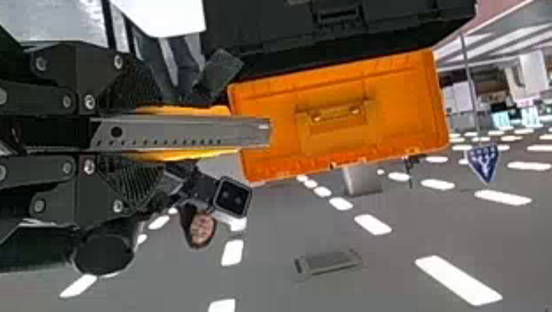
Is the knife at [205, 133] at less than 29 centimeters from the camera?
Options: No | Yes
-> Yes
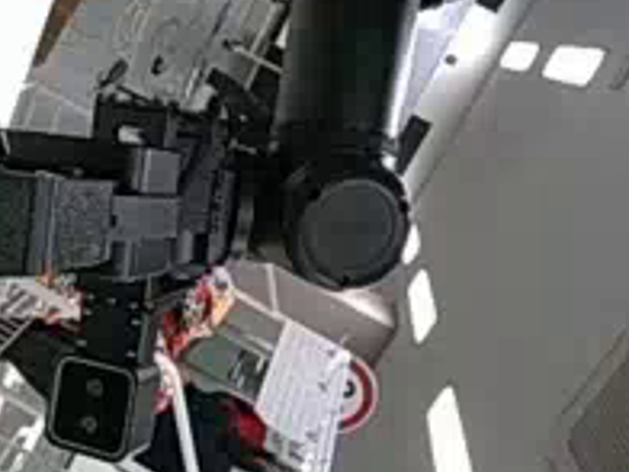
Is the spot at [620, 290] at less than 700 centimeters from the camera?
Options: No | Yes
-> Yes
